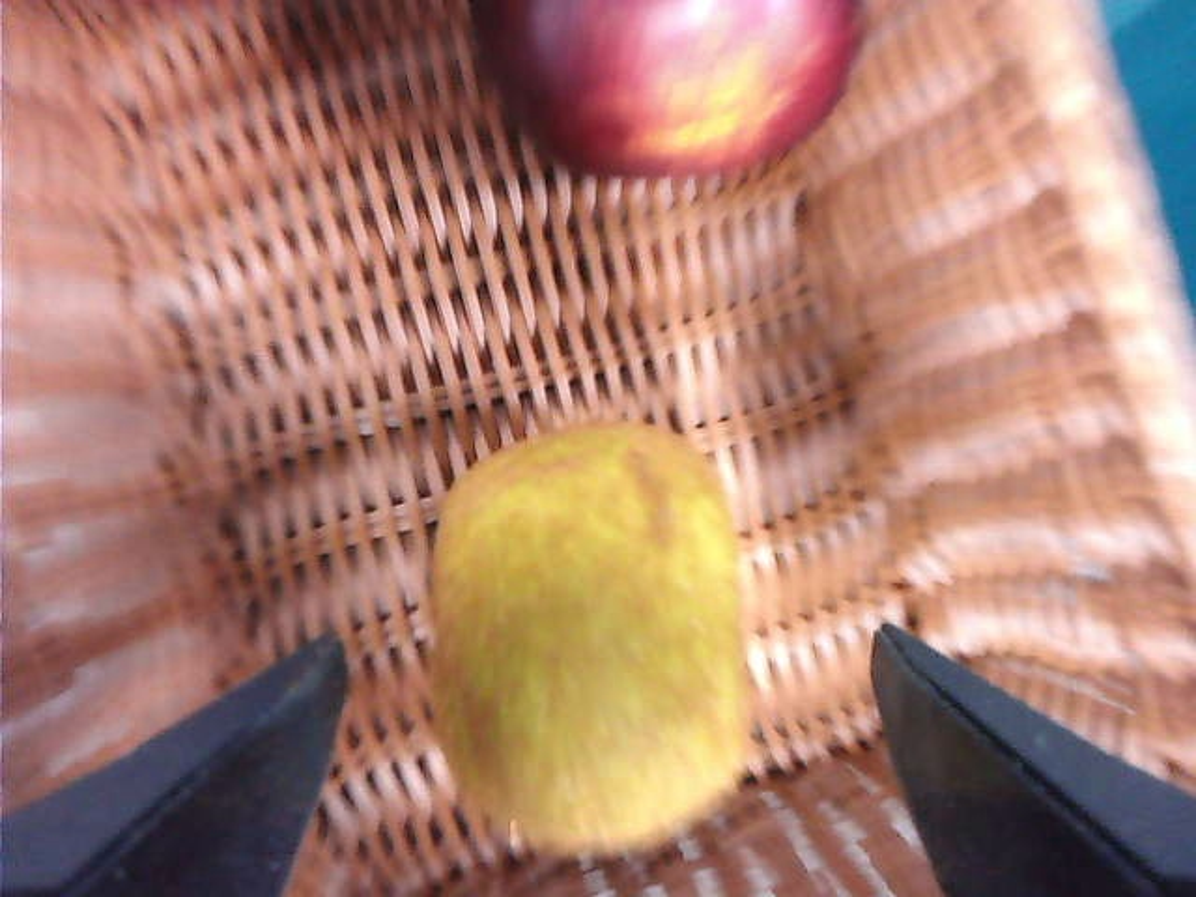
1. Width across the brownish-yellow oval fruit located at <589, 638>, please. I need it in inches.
2.0 inches.
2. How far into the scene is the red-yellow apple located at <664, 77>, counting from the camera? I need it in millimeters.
134 millimeters.
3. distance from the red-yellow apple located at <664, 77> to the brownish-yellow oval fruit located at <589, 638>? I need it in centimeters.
8.8 centimeters.
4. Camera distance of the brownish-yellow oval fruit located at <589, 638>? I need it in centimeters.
12.6 centimeters.
